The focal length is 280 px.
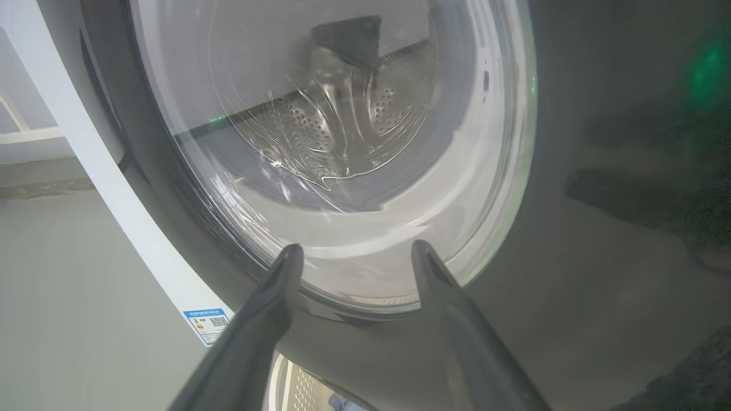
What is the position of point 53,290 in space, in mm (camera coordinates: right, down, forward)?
(-770, 225, 649)

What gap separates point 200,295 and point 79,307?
1.493 feet

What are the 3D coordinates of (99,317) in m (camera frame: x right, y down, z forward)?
(-0.583, 0.257, 0.586)

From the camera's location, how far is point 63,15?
0.658 ft

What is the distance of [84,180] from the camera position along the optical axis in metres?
1.006

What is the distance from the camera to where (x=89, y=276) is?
2.245ft

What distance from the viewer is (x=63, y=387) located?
1.516 ft

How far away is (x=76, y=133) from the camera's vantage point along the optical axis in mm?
277

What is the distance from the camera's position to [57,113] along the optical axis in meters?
0.266

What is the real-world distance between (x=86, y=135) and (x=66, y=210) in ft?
3.328

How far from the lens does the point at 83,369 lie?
1.610 ft

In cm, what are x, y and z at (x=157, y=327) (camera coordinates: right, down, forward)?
(-42.5, 26.2, 55.8)

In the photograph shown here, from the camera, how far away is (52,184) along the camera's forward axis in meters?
1.009

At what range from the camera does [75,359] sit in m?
0.506
